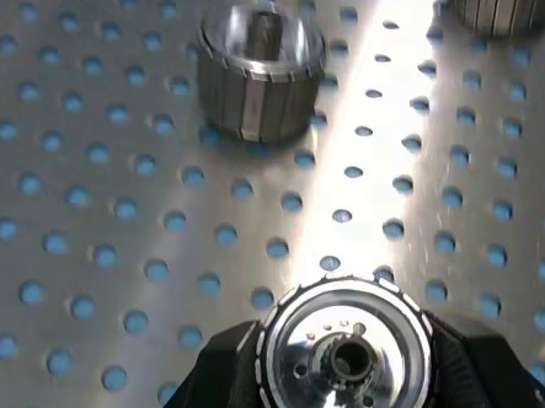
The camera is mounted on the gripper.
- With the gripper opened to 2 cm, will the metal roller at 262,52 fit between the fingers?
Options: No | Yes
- No
